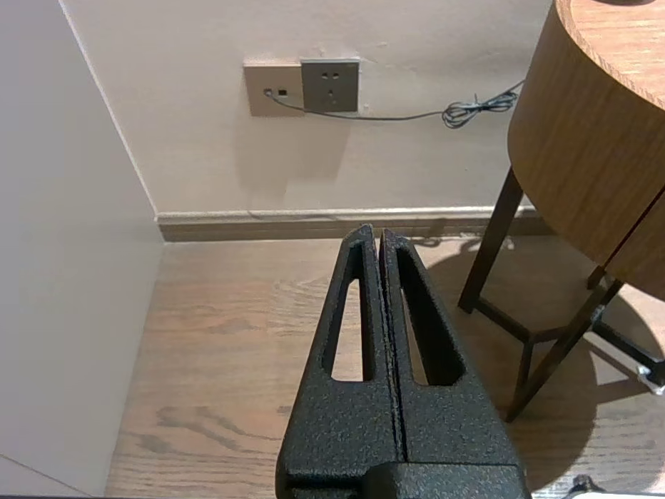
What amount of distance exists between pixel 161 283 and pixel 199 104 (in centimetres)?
33.9

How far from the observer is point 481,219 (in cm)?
88.7

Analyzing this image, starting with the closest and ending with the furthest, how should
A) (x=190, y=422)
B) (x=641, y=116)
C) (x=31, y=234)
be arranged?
1. (x=641, y=116)
2. (x=31, y=234)
3. (x=190, y=422)

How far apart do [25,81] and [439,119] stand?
0.541 meters

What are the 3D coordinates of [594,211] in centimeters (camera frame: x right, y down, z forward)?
(21.5, -3.1, 37.6)

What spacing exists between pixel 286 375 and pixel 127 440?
0.248 metres

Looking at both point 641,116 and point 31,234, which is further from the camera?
point 31,234

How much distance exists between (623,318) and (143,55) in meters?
0.896

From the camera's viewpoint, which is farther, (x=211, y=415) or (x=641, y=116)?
(x=211, y=415)

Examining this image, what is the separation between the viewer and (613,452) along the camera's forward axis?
664mm

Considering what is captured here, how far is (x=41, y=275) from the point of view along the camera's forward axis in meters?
0.517

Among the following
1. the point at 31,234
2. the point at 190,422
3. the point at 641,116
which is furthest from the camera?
the point at 190,422

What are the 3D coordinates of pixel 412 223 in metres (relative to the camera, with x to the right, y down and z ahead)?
(0.153, -0.050, 0.885)

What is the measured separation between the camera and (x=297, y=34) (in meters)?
0.614

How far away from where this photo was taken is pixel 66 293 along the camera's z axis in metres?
0.563

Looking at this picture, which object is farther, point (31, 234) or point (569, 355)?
point (569, 355)

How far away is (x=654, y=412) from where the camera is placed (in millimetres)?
699

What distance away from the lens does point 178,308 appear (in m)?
0.818

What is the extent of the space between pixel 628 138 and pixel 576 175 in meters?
0.058

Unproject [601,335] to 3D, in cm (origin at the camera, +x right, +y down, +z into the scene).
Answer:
(45.2, 14.5, 76.5)

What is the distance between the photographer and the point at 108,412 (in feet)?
2.142

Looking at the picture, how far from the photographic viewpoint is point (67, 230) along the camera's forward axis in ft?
1.865

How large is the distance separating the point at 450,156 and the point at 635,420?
0.502 m
